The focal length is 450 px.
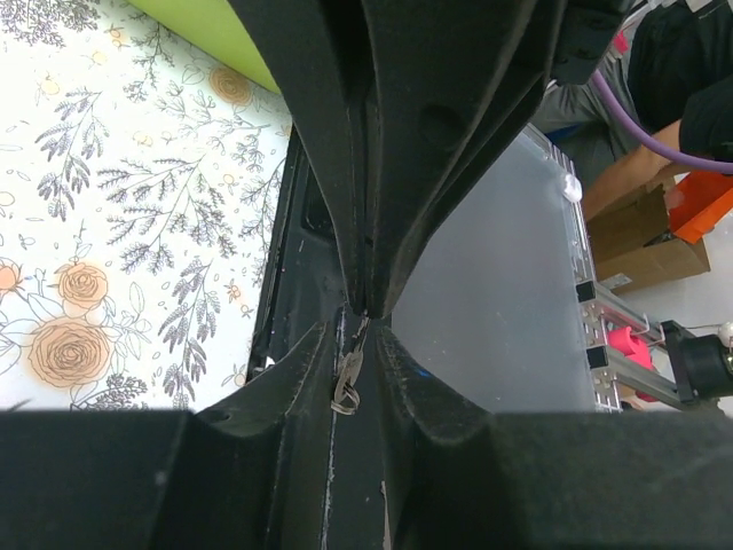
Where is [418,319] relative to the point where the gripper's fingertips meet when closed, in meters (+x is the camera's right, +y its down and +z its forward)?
(0.062, 0.022, 0.297)

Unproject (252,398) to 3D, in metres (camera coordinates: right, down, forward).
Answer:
(-0.020, 0.022, 0.085)

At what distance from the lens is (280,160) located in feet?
1.31

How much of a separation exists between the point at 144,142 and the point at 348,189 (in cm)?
28.6

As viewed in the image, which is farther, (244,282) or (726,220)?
(726,220)

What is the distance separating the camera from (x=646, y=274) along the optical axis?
1890mm

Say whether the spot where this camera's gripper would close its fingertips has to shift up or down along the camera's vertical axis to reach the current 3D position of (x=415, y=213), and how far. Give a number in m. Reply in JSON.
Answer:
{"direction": "up", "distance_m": 0.032}

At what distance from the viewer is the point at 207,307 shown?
0.31 m

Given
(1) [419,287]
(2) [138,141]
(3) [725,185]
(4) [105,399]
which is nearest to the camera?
(4) [105,399]

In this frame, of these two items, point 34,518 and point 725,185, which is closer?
point 34,518

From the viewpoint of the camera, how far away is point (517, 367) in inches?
20.78

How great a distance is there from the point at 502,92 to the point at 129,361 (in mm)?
258

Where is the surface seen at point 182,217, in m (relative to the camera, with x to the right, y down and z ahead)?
(-0.126, -0.045, 0.324)

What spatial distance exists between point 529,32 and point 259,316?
288 mm

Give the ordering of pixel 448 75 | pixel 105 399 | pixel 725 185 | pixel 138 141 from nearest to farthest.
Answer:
pixel 448 75 → pixel 105 399 → pixel 138 141 → pixel 725 185

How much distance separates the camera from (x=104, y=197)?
0.965 feet

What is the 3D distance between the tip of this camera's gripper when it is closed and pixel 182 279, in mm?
200

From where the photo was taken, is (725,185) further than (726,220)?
No

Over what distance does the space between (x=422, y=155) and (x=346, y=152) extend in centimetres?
1.7

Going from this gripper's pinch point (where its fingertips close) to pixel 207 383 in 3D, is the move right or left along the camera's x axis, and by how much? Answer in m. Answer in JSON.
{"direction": "left", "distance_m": 0.097}

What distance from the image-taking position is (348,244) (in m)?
0.11

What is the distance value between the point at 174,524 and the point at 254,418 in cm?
4.3

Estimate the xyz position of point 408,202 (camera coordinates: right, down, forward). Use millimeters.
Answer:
(10, -16, 92)

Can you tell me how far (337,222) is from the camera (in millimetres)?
109

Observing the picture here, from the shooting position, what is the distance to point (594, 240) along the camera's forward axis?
1.99 meters

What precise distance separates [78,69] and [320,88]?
32.2 cm

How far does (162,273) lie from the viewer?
30.1cm
